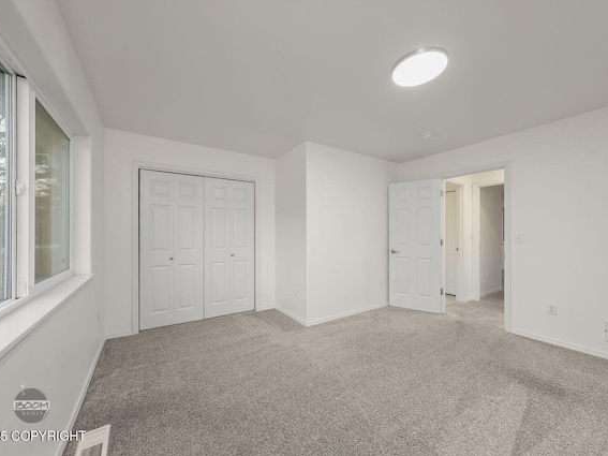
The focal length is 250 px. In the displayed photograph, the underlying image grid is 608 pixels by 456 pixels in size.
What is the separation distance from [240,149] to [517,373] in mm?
3944

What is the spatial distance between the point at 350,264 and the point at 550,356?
228 centimetres

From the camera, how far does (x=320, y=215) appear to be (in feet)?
11.2

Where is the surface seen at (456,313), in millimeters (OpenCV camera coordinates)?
(2246, 1259, 3614)

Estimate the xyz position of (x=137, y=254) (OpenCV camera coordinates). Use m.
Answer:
(-2.01, 0.33, 3.10)

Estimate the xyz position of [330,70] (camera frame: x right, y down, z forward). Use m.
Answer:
(0.21, -1.18, 1.87)

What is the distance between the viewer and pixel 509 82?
1.97m

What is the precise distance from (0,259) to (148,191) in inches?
84.0

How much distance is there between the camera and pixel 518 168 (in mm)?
2894

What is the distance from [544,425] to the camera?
1.52m

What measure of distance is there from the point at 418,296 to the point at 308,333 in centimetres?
191

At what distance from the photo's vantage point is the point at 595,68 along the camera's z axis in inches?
70.1

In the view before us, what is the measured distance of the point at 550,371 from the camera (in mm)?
2104

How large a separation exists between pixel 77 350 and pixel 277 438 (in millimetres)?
1505

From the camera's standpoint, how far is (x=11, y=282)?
1284 millimetres

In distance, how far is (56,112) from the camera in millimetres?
1754

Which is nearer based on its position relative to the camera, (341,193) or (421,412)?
(421,412)

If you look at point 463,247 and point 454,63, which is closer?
point 454,63

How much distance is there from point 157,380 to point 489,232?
5641mm

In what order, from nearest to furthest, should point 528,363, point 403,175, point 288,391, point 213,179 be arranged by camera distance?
point 288,391 → point 528,363 → point 213,179 → point 403,175

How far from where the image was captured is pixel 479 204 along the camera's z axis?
4.50 m

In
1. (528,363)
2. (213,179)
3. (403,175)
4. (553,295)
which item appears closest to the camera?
(528,363)

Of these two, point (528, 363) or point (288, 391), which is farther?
point (528, 363)
